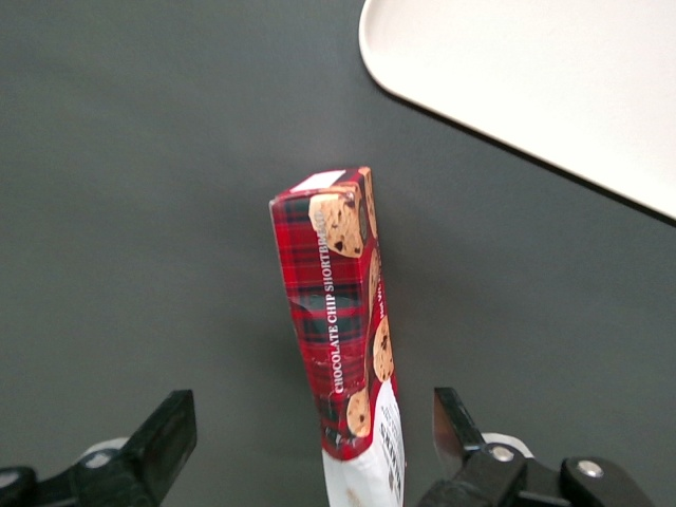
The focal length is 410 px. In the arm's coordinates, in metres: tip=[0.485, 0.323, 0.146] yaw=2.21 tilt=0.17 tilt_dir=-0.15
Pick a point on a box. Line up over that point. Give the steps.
Box: at (341, 338)
Spot straight below the gripper: (314, 378)
Error right in the picture ≈ 0.012 m
Error up in the picture ≈ 0.019 m
Picture right, in the arm's axes = (cos(yaw), sin(yaw)) = (cos(2.21), sin(2.21)) = (-0.597, 0.803)
Picture up, in the arm's axes = (-sin(yaw), cos(yaw)) = (-0.803, -0.597)
Move = error right · picture right + error up · picture up = 0.012 · (-0.597, 0.803) + 0.019 · (-0.803, -0.597) = (-0.022, -0.002) m
New position = tip + move = (0.485, 0.323) + (-0.022, -0.002) = (0.463, 0.321) m
Length of the move = √((-0.022)² + (-0.002)²) = 0.022 m
Already lined up (within 0.02 m)? 0.022 ≥ 0.02, so no
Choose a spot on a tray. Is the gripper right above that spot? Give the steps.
Tray: at (549, 85)
Spot straight below the gripper: (314, 378)
Error right in the picture ≈ 0.110 m
Error up in the picture ≈ 0.123 m
Picture right, in the arm's axes = (cos(yaw), sin(yaw)) = (cos(2.21), sin(2.21)) = (-0.597, 0.803)
Picture up, in the arm's axes = (-sin(yaw), cos(yaw)) = (-0.803, -0.597)
Move = error right · picture right + error up · picture up = 0.110 · (-0.597, 0.803) + 0.123 · (-0.803, -0.597) = (-0.164, 0.015) m
New position = tip + move = (0.485, 0.323) + (-0.164, 0.015) = (0.321, 0.338) m
Length of the move = √((-0.164)² + 0.015²) = 0.165 m
Lined up (within 0.02 m)? 0.165 ≥ 0.02, so no
